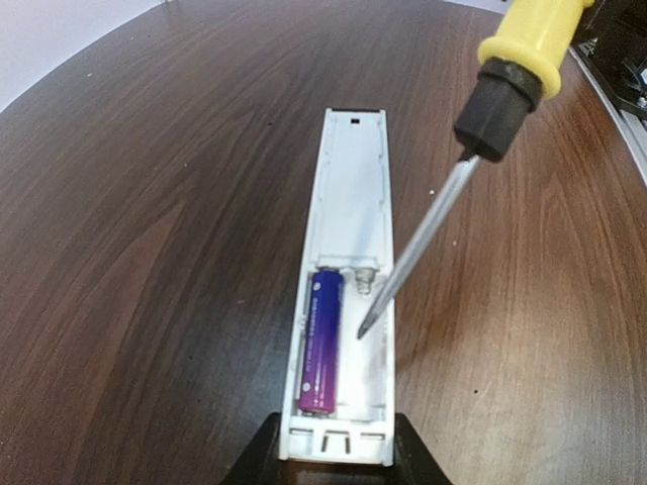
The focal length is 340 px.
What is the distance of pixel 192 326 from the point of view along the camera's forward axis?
119 millimetres

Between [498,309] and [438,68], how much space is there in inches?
8.14

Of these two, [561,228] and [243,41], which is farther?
[243,41]

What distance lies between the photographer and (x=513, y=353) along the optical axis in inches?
4.27

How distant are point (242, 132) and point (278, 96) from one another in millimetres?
45

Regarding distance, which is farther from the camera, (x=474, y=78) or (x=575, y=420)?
(x=474, y=78)

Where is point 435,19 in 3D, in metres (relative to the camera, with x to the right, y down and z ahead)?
(0.121, -0.274, 0.323)

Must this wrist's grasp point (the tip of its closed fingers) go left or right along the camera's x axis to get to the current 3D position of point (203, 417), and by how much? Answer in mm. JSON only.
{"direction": "left", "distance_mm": 44}

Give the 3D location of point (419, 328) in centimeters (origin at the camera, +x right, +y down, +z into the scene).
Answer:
(3.1, 2.7, 11.6)

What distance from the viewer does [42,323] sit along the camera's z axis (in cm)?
11.8

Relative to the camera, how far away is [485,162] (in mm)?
168

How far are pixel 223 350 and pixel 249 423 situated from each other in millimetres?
28

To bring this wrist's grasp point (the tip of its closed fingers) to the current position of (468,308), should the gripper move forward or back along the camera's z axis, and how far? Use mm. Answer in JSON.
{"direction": "forward", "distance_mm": 27}

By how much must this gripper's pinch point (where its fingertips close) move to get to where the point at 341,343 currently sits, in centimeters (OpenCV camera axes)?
(0.2, -2.7, 0.3)

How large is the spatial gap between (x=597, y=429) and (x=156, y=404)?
16.1cm

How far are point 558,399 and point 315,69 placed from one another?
25.5cm

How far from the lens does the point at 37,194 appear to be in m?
0.171

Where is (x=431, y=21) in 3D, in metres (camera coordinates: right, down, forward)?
(0.114, -0.264, 0.317)

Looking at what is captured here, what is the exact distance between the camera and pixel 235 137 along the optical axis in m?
0.184

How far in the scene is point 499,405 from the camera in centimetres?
9.8

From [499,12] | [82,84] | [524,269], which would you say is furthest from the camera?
[499,12]

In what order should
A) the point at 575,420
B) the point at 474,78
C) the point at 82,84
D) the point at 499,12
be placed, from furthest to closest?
the point at 499,12 > the point at 82,84 > the point at 474,78 > the point at 575,420

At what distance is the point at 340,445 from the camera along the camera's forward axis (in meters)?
0.076

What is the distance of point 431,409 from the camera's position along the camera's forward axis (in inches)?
3.92

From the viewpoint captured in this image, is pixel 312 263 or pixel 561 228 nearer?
pixel 312 263

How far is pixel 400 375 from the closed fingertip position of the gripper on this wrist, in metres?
0.029

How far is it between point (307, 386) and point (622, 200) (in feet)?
0.674
